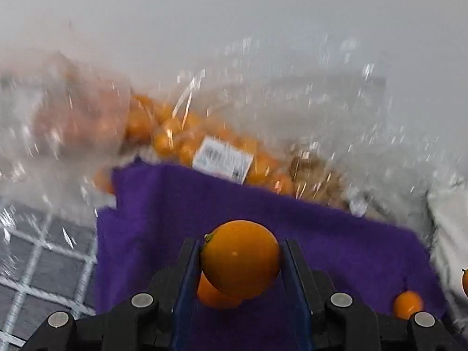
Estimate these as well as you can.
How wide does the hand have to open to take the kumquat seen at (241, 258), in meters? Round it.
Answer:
Approximately 0.03 m.
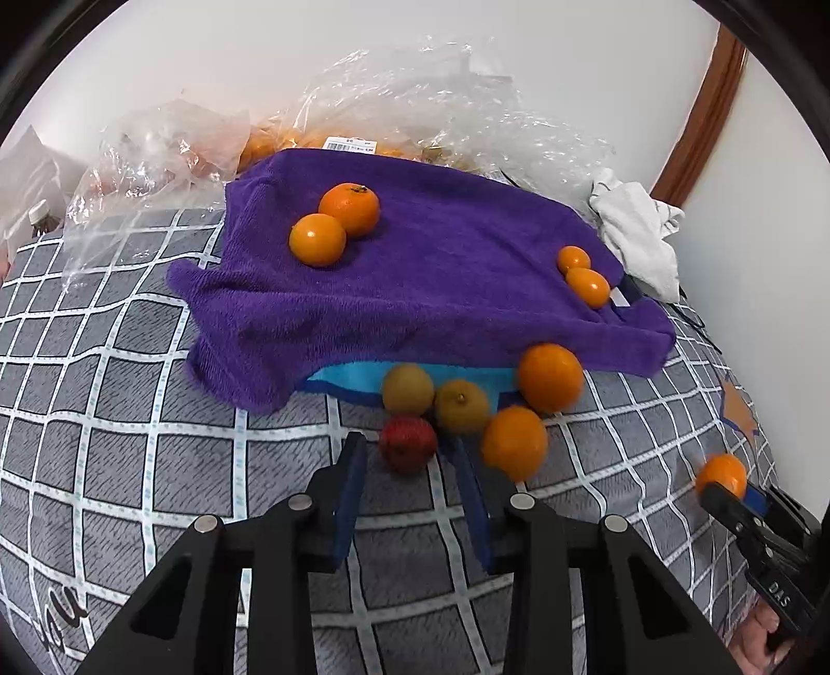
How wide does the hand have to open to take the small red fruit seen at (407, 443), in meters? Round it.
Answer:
Approximately 0.02 m.
